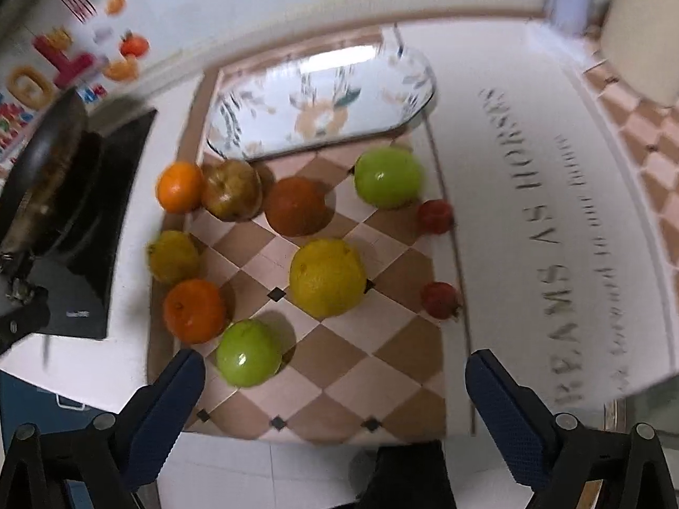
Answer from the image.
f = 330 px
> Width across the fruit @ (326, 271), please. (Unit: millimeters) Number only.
60
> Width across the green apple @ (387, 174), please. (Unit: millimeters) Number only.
62
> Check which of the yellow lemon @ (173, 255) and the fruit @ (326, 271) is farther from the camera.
yellow lemon
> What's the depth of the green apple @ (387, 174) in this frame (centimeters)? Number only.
26.7
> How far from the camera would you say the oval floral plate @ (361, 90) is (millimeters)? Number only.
361
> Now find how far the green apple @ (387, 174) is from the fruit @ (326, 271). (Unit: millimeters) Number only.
99
